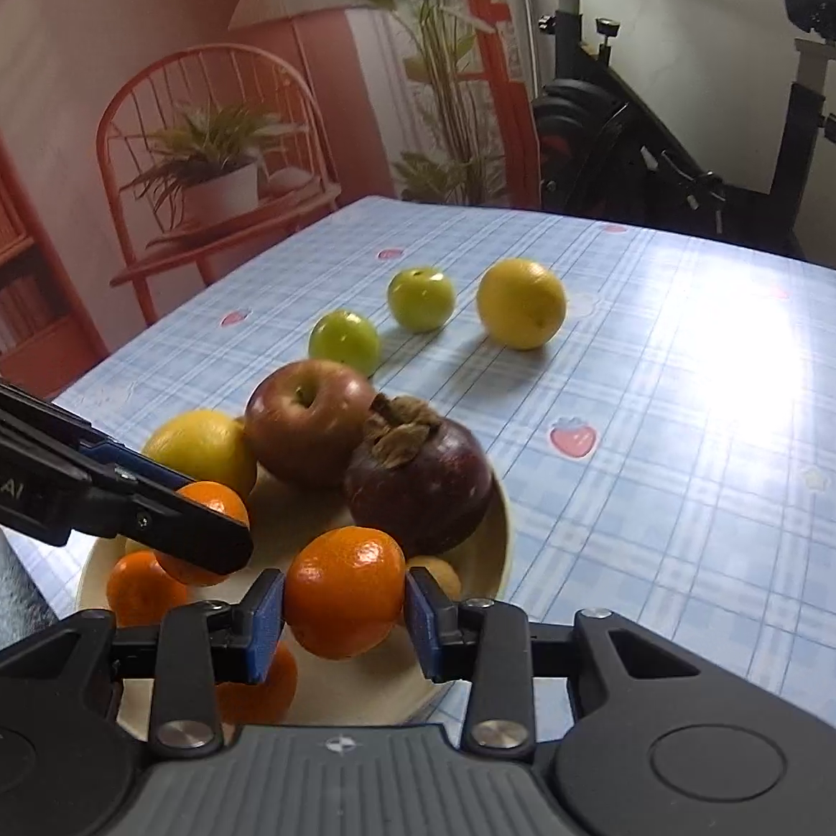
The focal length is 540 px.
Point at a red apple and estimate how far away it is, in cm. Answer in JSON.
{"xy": [307, 416], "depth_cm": 23.4}
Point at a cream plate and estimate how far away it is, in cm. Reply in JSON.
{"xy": [374, 689], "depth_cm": 18.1}
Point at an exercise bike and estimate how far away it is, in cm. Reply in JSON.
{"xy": [610, 157], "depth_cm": 94.8}
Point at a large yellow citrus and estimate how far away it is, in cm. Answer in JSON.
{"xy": [522, 303], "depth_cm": 29.1}
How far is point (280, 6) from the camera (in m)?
0.713
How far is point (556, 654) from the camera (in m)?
0.087
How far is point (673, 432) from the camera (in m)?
0.241
